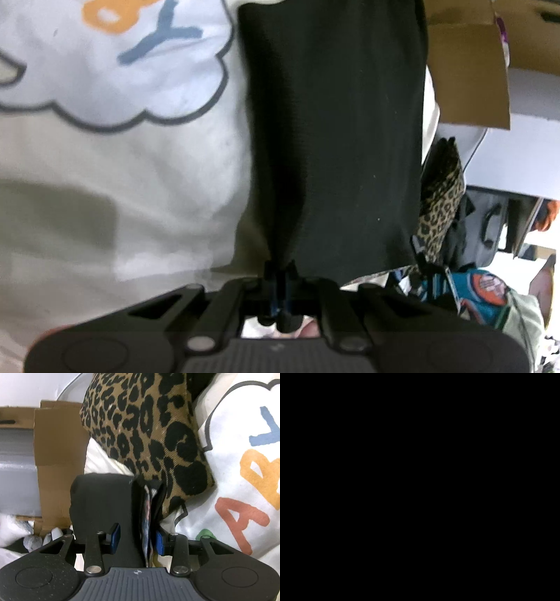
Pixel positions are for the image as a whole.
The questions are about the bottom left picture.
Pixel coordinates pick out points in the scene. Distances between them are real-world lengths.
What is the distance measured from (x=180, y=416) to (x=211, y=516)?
79mm

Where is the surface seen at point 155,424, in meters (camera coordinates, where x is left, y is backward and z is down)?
(-0.012, -0.111, -0.050)

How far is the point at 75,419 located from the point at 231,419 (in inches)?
16.16

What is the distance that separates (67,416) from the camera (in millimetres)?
347

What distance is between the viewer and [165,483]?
0.122 meters

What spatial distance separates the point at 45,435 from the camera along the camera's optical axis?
35.3 cm

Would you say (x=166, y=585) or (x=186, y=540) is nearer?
(x=166, y=585)

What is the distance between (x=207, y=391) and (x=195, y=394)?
1.2 centimetres

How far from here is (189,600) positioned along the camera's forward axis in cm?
3.7

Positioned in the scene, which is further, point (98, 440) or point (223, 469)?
point (98, 440)

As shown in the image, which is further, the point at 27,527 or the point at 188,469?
the point at 27,527

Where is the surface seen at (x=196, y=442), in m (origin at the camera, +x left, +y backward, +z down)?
(-0.043, -0.102, -0.033)

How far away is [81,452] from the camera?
47.7 cm

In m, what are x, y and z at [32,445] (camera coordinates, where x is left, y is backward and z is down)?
(0.567, -0.600, -0.224)

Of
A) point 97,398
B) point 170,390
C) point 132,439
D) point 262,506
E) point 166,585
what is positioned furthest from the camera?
point 97,398

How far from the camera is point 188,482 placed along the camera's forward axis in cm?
10.3

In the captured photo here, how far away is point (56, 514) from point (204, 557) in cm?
89.3

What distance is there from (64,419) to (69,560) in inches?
16.09

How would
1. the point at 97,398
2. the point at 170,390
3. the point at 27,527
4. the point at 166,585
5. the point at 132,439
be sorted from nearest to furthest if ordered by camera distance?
the point at 166,585 → the point at 170,390 → the point at 132,439 → the point at 97,398 → the point at 27,527

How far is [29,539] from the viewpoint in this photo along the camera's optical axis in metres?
0.762

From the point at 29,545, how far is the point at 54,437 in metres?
0.851

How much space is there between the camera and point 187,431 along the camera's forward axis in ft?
0.324

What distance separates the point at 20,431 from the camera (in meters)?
0.601
